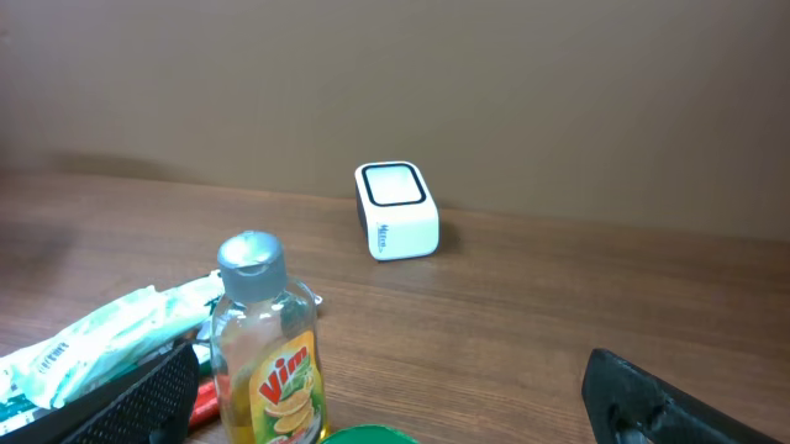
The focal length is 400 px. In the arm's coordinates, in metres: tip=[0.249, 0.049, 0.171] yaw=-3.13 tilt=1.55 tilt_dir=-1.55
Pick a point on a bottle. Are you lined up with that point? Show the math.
Bottle: at (264, 343)
Spot straight below the gripper: below the picture
Gap right in the picture ≈ -0.063 m
Gap up in the picture ≈ 0.082 m
Picture right, in the arm's axes = (cos(yaw), sin(yaw)) = (cos(-3.13), sin(-3.13)) = (-1.000, -0.012)
Picture up, in the arm's axes = (-sin(yaw), cos(yaw)) = (0.012, -1.000)
Move = gap right × picture right + gap up × picture up = -0.063 × (-1.000, -0.012) + 0.082 × (0.012, -1.000) = (0.064, -0.081) m
Goal = tip + move = (0.249, 0.049) + (0.064, -0.081) = (0.313, -0.032) m
Distance to move = √(0.064² + (-0.081)²) = 0.103 m
Lined up (within 0.02 m)? 0.103 ≥ 0.02, so no
